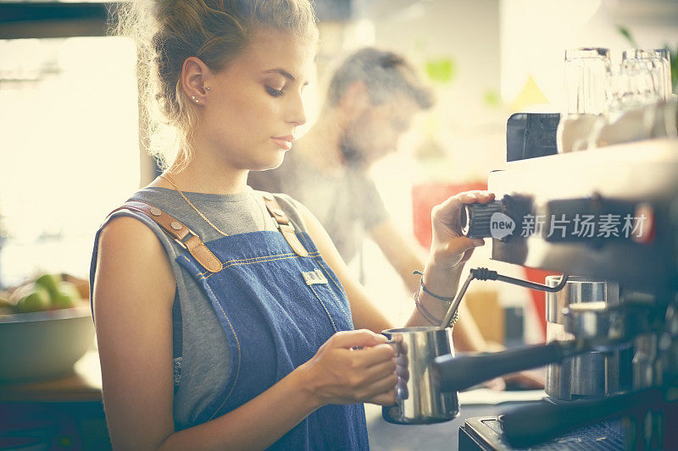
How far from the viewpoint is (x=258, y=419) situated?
73 centimetres

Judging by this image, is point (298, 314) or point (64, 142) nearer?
point (298, 314)

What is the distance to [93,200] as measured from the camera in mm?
2336

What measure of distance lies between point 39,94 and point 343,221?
134cm

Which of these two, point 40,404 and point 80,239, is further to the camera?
point 80,239

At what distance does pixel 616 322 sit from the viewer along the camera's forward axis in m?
0.49

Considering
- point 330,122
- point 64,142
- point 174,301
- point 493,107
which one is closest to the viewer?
point 174,301

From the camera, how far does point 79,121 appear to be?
7.45 feet

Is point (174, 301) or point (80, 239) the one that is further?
point (80, 239)

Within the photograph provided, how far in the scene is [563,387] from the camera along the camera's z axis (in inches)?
27.4

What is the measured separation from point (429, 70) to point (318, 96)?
160 cm

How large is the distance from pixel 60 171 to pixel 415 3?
1.97 meters

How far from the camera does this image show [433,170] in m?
3.45

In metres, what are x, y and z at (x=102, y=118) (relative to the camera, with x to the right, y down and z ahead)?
(-0.89, -0.40, 2.24)

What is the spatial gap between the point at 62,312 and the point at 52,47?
1.51m

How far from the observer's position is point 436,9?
11.0 ft

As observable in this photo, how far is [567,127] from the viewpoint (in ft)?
2.23

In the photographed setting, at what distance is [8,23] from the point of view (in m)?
2.31

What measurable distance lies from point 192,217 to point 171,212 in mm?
32

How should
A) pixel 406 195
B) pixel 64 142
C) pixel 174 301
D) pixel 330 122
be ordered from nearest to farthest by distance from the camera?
pixel 174 301
pixel 330 122
pixel 64 142
pixel 406 195

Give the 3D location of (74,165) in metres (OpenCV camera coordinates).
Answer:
(-1.02, -0.23, 2.31)

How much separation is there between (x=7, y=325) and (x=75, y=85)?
56.6 inches

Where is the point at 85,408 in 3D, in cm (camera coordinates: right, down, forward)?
(-52, 37, 122)
